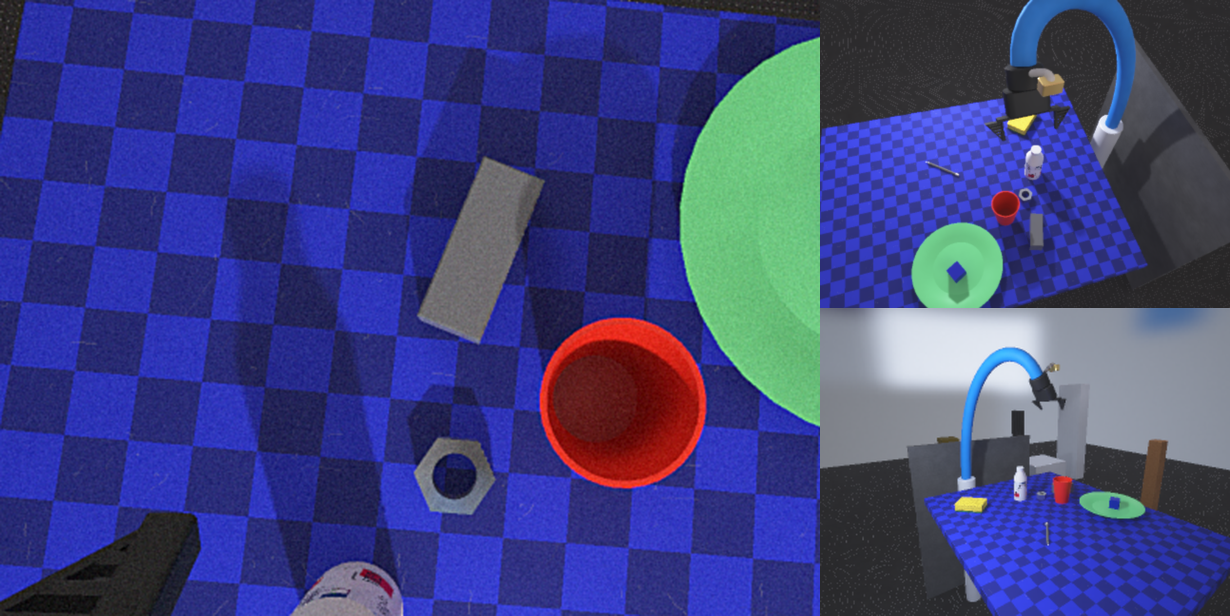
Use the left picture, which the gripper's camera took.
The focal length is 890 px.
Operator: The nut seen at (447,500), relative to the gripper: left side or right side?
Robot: Left, I think.
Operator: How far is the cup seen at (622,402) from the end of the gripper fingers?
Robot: I estimate 0.379 m.
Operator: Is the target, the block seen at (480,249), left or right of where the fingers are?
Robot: That's left.
